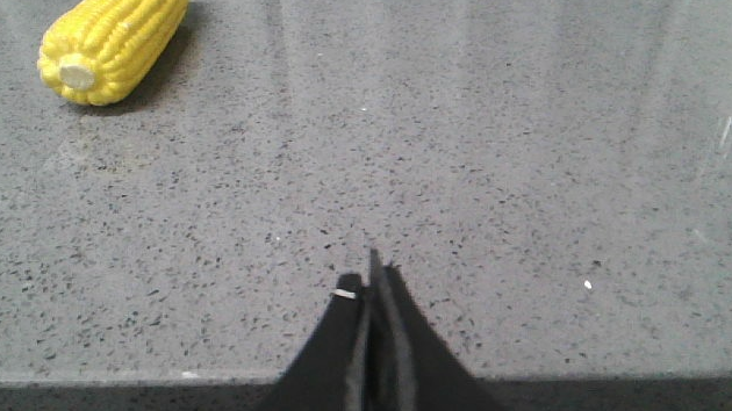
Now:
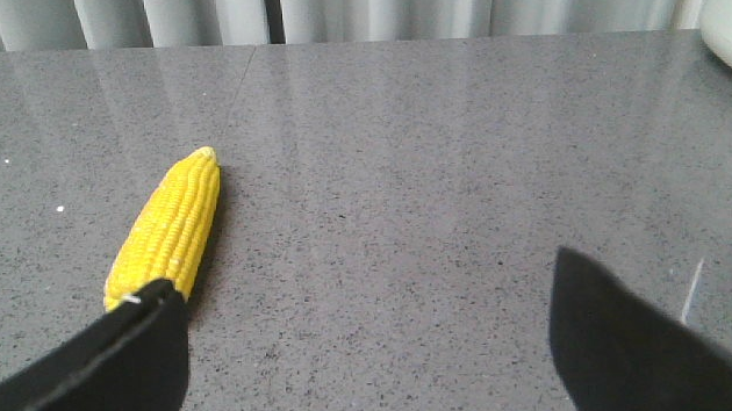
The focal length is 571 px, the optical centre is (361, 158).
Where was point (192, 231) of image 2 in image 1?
[149, 12]
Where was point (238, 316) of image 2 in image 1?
[201, 102]
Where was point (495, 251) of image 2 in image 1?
[503, 55]
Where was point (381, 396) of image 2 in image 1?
[367, 158]
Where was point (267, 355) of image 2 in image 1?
[233, 129]
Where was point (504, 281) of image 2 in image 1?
[514, 76]
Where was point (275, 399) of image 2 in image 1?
[239, 160]
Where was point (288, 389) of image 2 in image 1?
[255, 153]
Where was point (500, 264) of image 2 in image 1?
[508, 64]
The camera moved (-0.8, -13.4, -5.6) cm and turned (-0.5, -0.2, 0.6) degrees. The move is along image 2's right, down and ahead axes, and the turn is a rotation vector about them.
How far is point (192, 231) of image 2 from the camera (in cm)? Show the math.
In image 1: (149, 12)
Lens distortion: small
Corrected for the turn = (149, 12) rotated by (0.5, 0.2, -0.6) degrees = (149, 9)
Shift in y = 9 - 231 = -222 px
Pixels from centre = 9 - 158 = -149 px
Depth = (focal length * move down - pixels from centre * move ahead) / shift = (571 * (-13.4) - (-149) * (-5.6)) / (-222) = (-7651.4 - 834.4) / (-222) = -8485.8 / (-222) = 38.2 cm
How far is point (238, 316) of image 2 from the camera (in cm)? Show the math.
In image 1: (201, 102)
Lens distortion: small
Corrected for the turn = (201, 102) rotated by (0.5, 0.2, -0.6) degrees = (202, 99)
Shift in y = 99 - 316 = -217 px
Pixels from centre = 99 - 158 = -59 px
Depth = (focal length * move down - pixels from centre * move ahead) / shift = (571 * (-13.4) - (-59) * (-5.6)) / (-217) = (-7651.4 - 330.4) / (-217) = -7981.8 / (-217) = 36.8 cm
